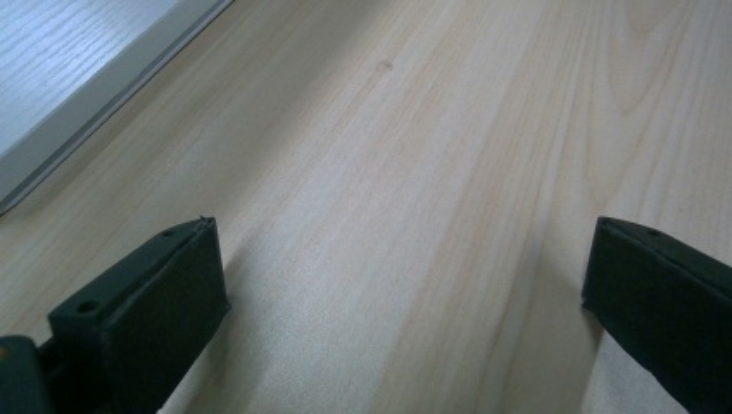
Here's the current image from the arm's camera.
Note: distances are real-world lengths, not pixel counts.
1. Compute the norm of the vector from the spot at pixel (106,166) to the spot at pixel (513,387).
14.1cm.
2. Compute the norm of the vector from the spot at pixel (216,142) to the spot at pixel (401,204).
6.7cm.
3. Compute the norm of the vector from the spot at pixel (316,114) to the spot at pixel (82,138).
8.4cm.
